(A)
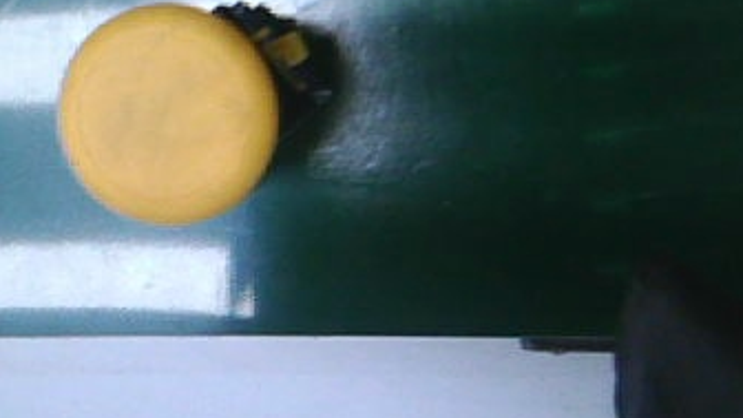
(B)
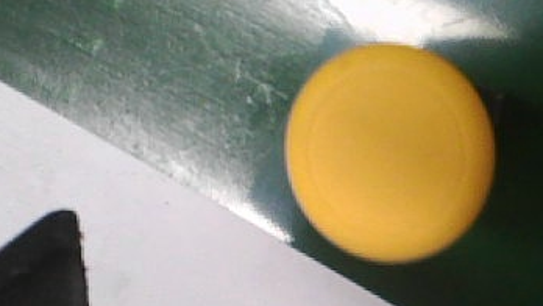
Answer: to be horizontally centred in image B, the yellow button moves left.
